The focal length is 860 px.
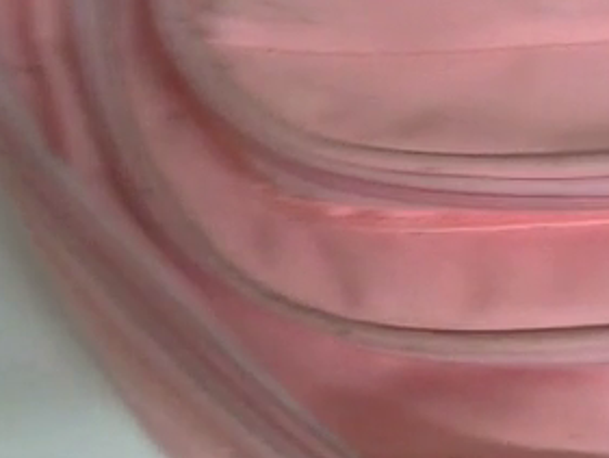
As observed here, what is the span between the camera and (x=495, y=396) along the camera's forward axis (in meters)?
0.168

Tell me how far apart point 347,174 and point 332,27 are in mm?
31

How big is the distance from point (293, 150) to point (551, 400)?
0.072 metres

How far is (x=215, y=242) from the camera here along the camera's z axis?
168 mm

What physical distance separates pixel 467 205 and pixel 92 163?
2.96 inches

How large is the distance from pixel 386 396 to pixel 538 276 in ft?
0.125

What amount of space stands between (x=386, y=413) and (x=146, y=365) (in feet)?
0.159

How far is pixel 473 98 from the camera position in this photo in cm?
17.1

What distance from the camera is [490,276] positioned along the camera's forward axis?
16.8 cm

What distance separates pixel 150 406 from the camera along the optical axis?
0.565ft

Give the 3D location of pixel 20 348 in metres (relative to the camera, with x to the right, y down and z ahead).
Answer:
(-0.067, 0.029, 0.208)

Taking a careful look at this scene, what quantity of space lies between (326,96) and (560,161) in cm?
4.8

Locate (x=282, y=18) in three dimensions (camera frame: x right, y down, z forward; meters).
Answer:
(-0.004, -0.042, 0.178)

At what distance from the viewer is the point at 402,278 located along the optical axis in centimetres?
16.9

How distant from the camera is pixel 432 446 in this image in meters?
0.166

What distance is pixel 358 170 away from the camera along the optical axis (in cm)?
16.8

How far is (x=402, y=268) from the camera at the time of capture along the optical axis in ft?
0.557

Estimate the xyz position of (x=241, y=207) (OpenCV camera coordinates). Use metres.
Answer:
(-0.012, -0.004, 0.172)
